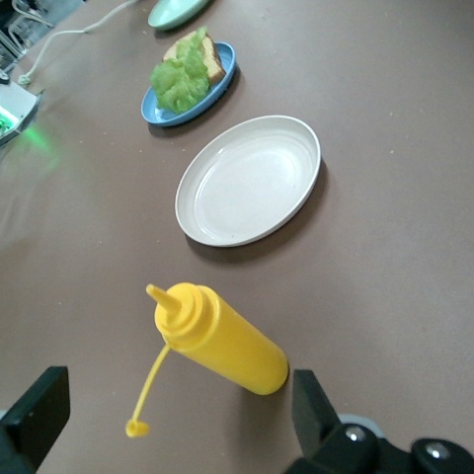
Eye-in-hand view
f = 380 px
Is the yellow squeeze bottle inside 40 millimeters of the manipulator's finger tips?
Answer:
no
